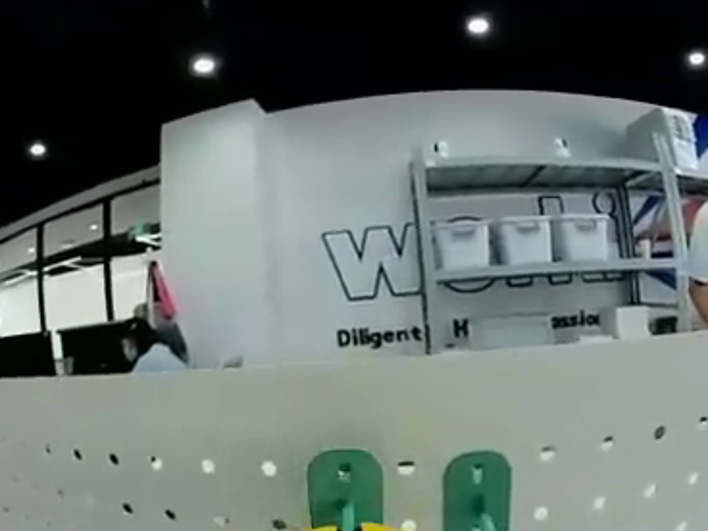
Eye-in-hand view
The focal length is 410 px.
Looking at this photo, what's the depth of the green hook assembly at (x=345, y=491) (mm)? 124mm
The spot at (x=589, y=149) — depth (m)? 2.47m
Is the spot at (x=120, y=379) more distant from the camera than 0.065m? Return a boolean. true
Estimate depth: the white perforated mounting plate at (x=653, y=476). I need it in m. 0.11m
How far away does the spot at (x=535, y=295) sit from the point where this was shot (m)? 2.42m
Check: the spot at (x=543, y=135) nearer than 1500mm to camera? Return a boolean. false
